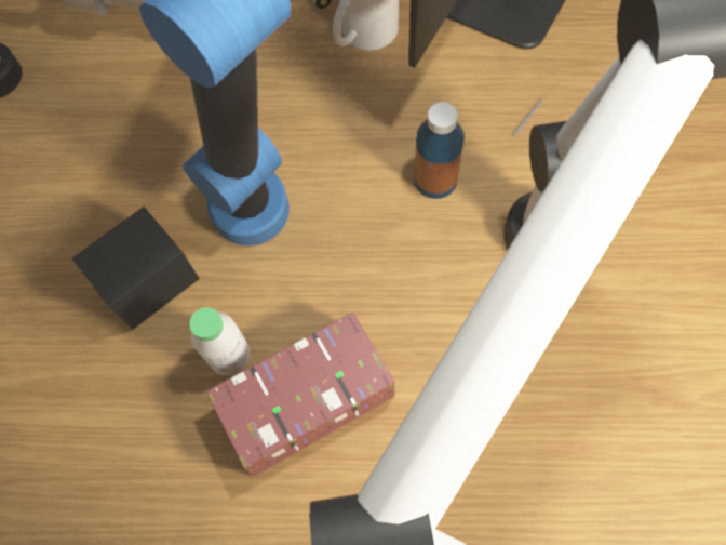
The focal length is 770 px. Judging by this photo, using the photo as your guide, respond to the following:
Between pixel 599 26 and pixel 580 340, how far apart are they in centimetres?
42.7

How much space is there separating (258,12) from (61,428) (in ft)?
1.72

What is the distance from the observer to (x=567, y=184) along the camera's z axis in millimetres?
444

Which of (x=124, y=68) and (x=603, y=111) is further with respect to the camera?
(x=124, y=68)

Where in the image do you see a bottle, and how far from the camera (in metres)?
[219,341], 0.754 metres

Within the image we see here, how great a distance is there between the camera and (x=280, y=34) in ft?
3.30

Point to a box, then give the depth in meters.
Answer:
(136, 268), 0.804 meters

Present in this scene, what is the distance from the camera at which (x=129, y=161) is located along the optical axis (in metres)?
0.94

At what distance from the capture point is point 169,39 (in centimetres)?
52.5

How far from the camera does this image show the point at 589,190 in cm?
43.7

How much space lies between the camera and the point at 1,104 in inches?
38.62

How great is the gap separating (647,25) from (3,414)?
0.74 metres

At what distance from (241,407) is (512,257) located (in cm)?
39.9

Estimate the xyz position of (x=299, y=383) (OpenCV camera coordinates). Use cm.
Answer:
(-6.3, 11.0, 76.7)

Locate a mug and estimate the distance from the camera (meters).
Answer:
(366, 23), 0.944 meters

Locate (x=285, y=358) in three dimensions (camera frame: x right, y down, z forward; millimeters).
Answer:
(-78, 87, 777)

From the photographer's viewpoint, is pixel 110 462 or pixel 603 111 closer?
pixel 603 111

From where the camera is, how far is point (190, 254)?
2.935 feet

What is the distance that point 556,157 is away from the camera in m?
0.69
